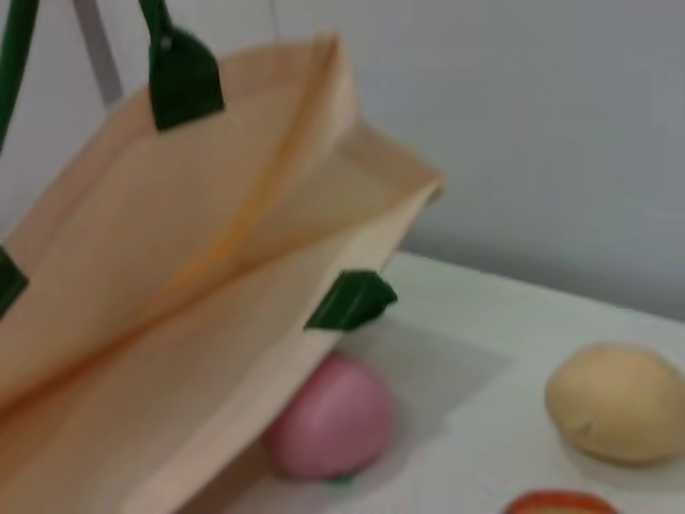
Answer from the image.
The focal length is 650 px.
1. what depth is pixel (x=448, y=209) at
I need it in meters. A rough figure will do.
The camera is 0.57 meters from pixel (x=448, y=209).
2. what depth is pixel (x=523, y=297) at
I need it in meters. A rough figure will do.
The camera is 0.45 meters from pixel (x=523, y=297).
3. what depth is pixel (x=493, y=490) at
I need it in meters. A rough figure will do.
The camera is 0.30 meters from pixel (x=493, y=490).
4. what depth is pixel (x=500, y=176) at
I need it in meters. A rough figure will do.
The camera is 0.51 meters from pixel (x=500, y=176).
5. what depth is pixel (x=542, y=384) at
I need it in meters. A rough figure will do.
The camera is 0.36 meters from pixel (x=542, y=384).
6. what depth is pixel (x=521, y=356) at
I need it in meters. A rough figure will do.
The camera is 0.39 meters from pixel (x=521, y=356).
